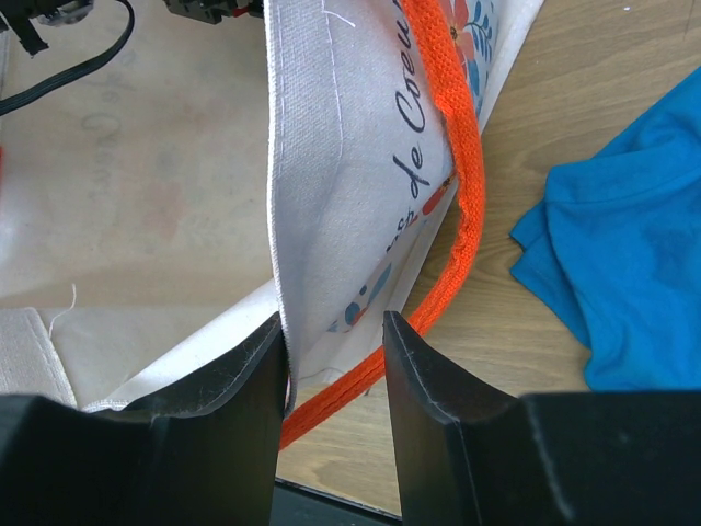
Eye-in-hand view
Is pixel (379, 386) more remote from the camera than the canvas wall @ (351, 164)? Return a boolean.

true

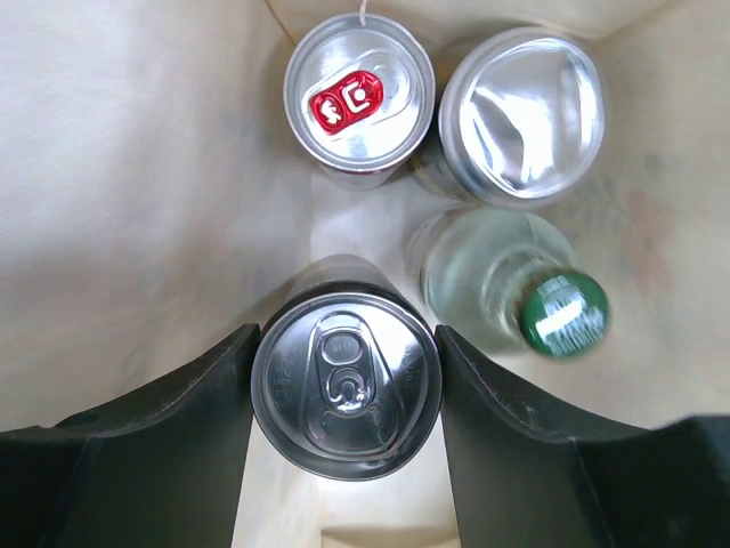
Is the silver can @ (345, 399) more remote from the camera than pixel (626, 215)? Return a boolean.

false

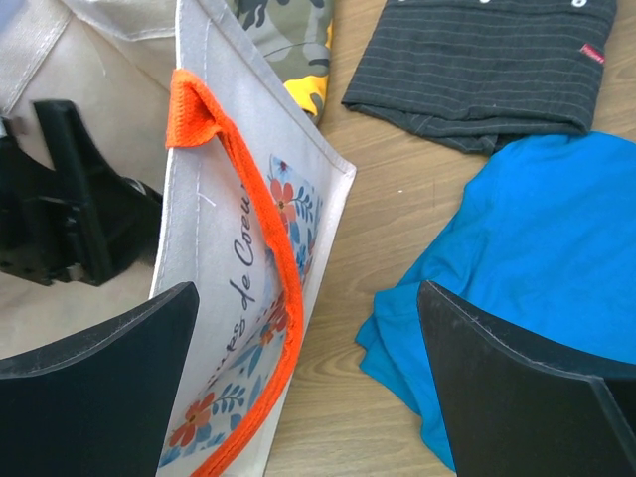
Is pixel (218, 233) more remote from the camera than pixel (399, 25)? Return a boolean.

false

